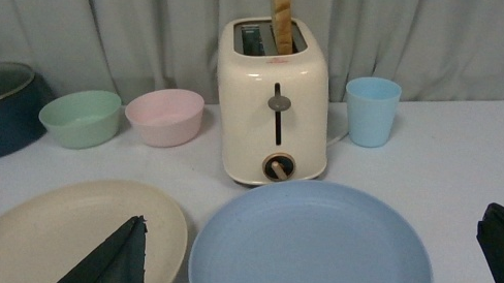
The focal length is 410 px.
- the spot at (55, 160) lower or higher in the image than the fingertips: Higher.
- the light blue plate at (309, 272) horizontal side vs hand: Right.
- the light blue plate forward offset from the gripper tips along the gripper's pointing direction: 0.201 metres.
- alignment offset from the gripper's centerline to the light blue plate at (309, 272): 0.037 metres to the right / 0.254 metres down.
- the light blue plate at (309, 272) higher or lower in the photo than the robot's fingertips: Lower.
